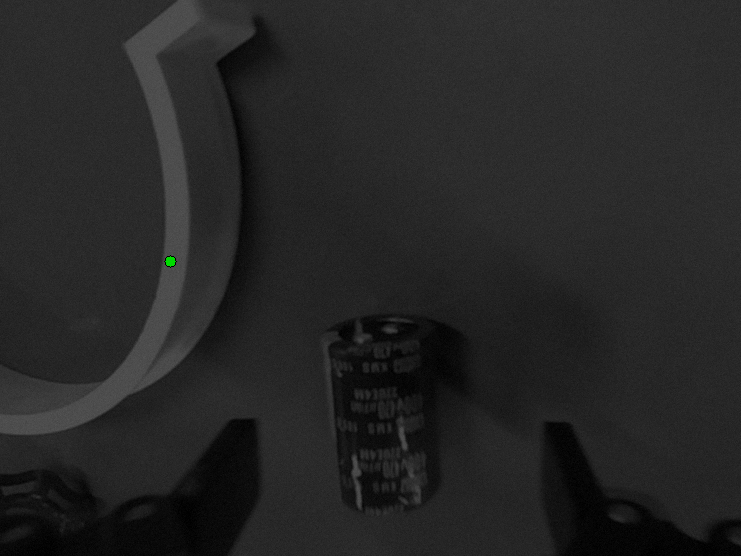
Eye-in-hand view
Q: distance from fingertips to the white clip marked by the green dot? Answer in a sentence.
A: The gap is 8 centimeters.
